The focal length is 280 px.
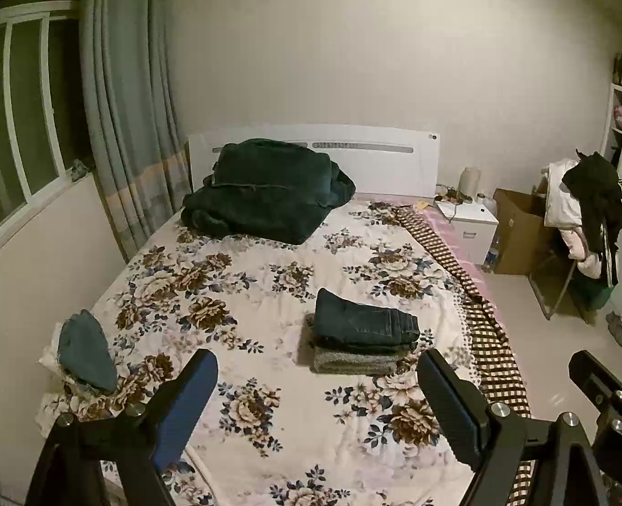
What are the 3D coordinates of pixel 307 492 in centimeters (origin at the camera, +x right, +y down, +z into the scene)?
(-1.2, 59.1, 50.5)

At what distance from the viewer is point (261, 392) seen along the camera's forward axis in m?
0.724

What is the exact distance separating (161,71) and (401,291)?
6.583 ft

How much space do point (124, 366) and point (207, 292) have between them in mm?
451

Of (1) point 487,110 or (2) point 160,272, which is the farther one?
(1) point 487,110

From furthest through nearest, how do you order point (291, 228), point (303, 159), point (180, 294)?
point (303, 159)
point (291, 228)
point (180, 294)

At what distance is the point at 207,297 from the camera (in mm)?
1042

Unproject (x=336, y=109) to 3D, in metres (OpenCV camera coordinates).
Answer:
(0.172, -0.997, 1.748)

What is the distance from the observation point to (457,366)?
74.9 centimetres

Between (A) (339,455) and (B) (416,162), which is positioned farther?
(B) (416,162)

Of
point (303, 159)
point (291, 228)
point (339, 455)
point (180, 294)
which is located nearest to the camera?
point (339, 455)

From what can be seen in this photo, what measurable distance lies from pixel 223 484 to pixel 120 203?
1.466 meters

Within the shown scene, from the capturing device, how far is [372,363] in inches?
29.52

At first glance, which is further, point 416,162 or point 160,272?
point 416,162

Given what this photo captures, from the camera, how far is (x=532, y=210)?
6.232 feet

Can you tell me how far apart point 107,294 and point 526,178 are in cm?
300.7

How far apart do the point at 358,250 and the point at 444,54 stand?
1.553 metres

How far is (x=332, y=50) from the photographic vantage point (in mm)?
1512

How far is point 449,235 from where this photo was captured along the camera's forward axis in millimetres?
1443

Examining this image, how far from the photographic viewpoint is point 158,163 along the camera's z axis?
162.4 centimetres

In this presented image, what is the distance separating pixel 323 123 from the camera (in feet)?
5.938

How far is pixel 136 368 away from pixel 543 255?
2684 millimetres

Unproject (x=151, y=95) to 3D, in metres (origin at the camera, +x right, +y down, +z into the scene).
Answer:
(-1.040, -1.049, 1.389)
